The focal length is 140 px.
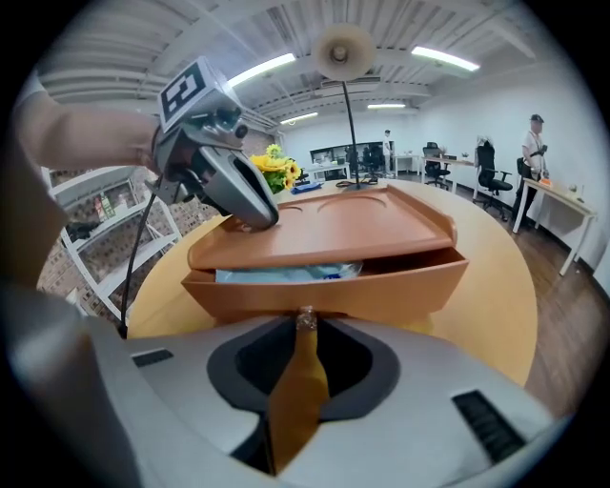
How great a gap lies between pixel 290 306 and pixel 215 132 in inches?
7.76

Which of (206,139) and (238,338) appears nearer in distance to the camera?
(238,338)

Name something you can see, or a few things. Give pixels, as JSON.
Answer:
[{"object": "orange strap", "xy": [298, 382]}, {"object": "pale blue packet", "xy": [287, 274]}]

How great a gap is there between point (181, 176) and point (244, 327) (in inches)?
6.75

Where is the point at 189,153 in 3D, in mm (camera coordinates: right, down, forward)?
(-119, -89, 108)

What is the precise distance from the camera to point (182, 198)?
0.461ft

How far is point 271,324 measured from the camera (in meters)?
0.08

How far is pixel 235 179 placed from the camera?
13.2 centimetres

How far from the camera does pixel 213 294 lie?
0.364ft

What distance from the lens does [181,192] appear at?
135mm

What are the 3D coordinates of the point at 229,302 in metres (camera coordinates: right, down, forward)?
(-0.067, 0.053, 0.111)

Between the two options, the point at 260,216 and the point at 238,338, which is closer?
the point at 238,338

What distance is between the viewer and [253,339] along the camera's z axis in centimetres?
6.7

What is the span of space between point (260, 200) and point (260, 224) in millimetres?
27

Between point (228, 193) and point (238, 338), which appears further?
point (228, 193)

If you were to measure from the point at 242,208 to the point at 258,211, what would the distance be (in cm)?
1.8

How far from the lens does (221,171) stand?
4.75 inches

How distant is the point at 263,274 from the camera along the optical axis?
0.11m
